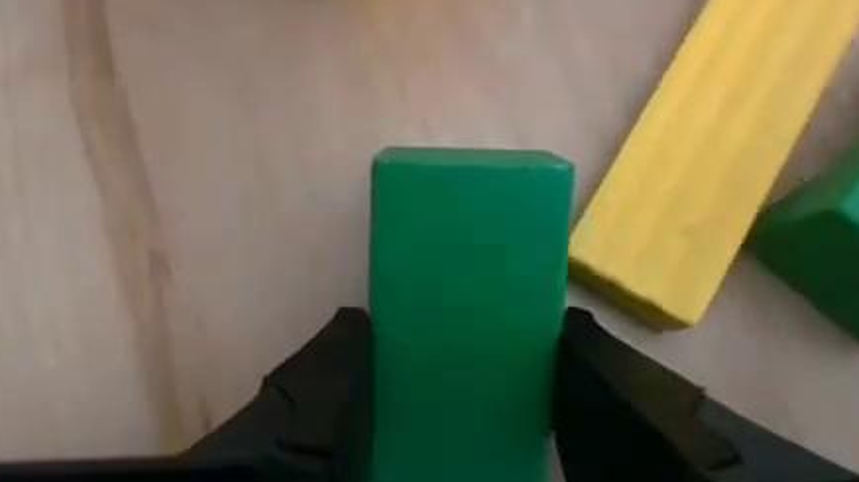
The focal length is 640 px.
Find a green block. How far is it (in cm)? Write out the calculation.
Location: (468, 329)
Endpoints: (374, 334), (556, 341)
Span in pixels = sqrt((556 - 374)^2 + (341 - 334)^2) = 182 px
Physical span ≈ 2.7 cm
Distance from the camera = focal length * physical span / span in pixels = 640 * 2.7 / 182 = 9.5 cm
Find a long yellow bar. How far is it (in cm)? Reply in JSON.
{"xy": [724, 111], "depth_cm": 10.3}
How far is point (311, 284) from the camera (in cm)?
11.1
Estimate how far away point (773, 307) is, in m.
0.11
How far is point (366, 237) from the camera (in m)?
0.11
